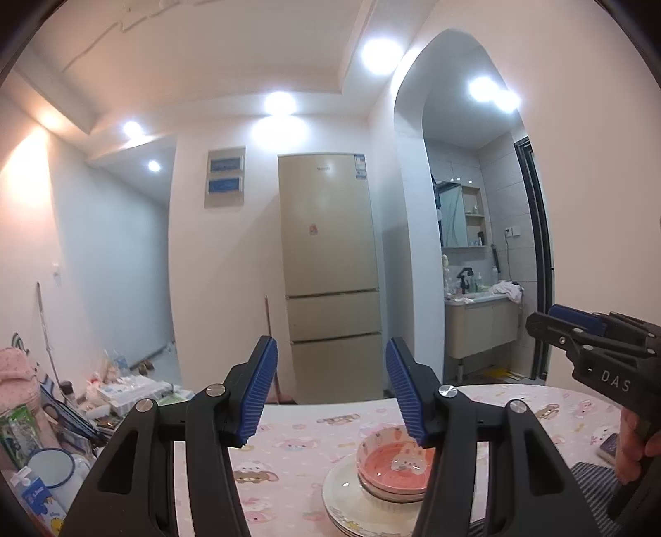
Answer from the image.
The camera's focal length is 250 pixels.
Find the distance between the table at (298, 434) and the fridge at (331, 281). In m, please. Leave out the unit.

0.96

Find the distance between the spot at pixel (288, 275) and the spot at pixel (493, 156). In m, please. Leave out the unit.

2.26

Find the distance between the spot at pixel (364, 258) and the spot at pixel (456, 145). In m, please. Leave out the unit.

1.80

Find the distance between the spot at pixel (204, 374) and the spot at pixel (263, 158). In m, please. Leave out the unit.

1.74

